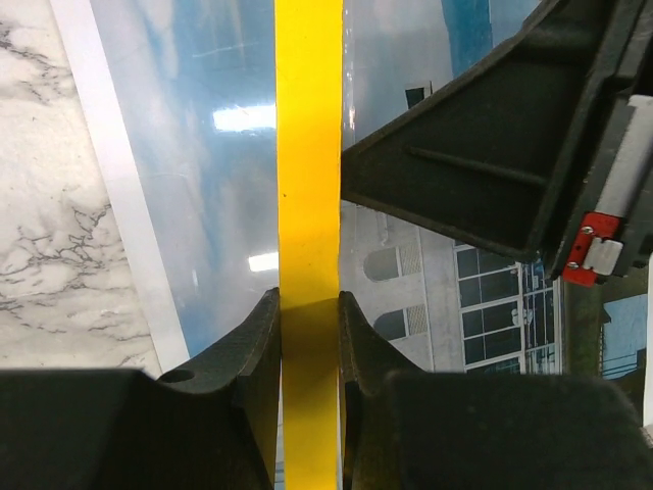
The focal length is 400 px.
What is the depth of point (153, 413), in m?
0.032
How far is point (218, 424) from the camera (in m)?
0.046
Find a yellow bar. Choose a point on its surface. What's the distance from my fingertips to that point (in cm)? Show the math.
Where the fingertips would meet: pixel (311, 300), depth ~ 14.9 cm
Yellow bar: pixel (309, 26), depth ~ 11.7 cm
Ahead = object depth - fingertip depth = 11.7 - 14.9 = -3.2 cm
Right of the fingertips ~ 0.1 cm
Down from the fingertips ~ -8.5 cm
Distance = sqrt(ahead**2 + right**2 + down**2) = sqrt((-3.2)**2 + 0.1**2 + (-8.5)**2) = 9.1 cm
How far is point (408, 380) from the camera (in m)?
0.034
